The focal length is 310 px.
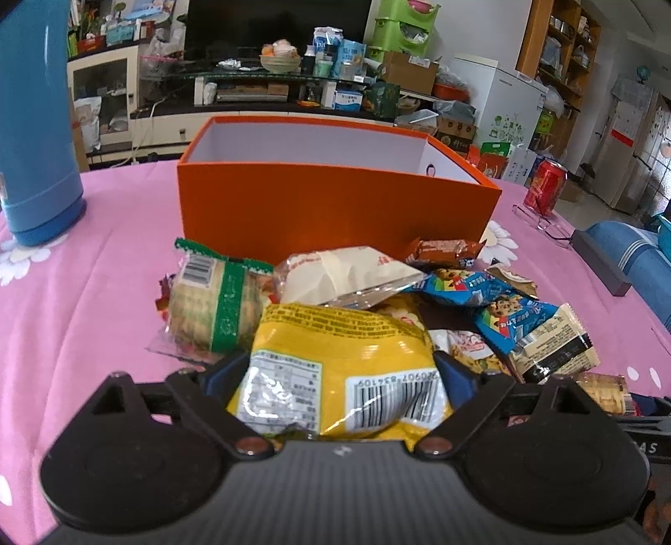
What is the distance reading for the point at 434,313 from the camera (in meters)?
0.273

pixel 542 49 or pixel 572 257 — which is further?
pixel 542 49

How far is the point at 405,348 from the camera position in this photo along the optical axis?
5.17 inches

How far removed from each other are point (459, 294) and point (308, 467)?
19.3cm

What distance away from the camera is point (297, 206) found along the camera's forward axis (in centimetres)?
23.9

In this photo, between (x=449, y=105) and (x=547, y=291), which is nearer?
(x=547, y=291)

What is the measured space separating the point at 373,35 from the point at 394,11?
0.934 feet

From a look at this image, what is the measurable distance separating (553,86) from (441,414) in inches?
126.78

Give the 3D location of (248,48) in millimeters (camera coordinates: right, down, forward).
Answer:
(-541, -1286, 1335)

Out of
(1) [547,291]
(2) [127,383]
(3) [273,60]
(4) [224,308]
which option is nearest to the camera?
(2) [127,383]

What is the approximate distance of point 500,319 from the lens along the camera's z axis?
23.8 centimetres

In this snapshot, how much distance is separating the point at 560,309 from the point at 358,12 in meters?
1.866

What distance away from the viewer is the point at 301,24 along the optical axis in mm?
1302

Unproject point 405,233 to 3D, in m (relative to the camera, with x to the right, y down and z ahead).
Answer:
(0.055, -0.042, 0.282)

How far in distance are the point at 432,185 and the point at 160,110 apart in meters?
1.557

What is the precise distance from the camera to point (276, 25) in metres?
1.278

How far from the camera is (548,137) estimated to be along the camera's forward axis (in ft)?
6.618

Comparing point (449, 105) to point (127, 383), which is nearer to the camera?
point (127, 383)

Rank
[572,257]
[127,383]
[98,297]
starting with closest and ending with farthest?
[127,383] → [98,297] → [572,257]

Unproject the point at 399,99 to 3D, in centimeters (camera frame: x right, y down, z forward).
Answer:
(30.8, -102.5, 156.3)

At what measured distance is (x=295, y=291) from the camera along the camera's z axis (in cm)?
19.6

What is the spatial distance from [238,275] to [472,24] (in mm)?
2678

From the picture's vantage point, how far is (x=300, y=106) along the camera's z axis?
1.397 meters
